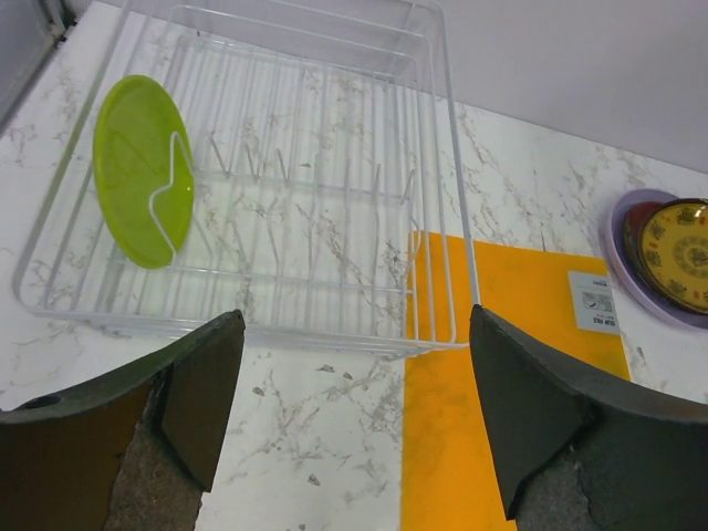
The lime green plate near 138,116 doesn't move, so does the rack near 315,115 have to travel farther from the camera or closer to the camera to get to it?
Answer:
closer
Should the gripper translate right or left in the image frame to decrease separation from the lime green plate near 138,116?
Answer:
left
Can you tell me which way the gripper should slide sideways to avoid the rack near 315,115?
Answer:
right
